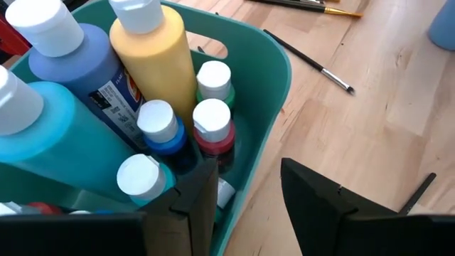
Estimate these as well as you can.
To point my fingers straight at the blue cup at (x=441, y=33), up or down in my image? up
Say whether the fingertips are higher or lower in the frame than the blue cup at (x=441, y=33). lower
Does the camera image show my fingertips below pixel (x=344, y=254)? no
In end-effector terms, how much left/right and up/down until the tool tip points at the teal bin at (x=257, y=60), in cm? right: 1.2, then up: 4.5
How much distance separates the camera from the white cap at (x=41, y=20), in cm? 11.6
